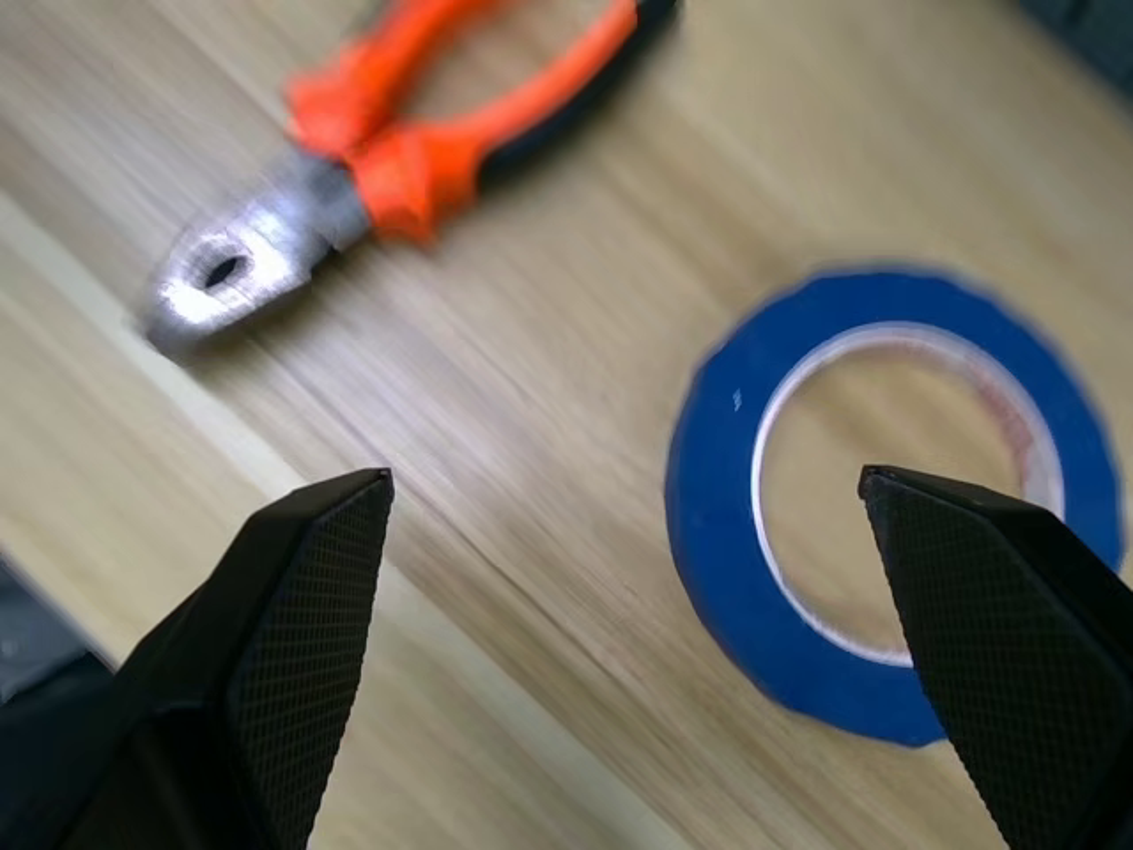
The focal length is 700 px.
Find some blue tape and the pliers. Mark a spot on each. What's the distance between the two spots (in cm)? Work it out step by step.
Blue tape: pixel (832, 677), depth ≈ 16.4 cm
Pliers: pixel (367, 169), depth ≈ 15.7 cm
Difference across the image ≈ 16.0 cm
Depth difference = 16.4 − 15.7 = 0.7 cm
Straight-line distance = √(difference across the image² + depth difference²) = √(16.0² + 0.7²) = 16.0 cm
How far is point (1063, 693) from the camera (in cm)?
6.2
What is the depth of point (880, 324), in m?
0.18
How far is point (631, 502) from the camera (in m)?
0.17
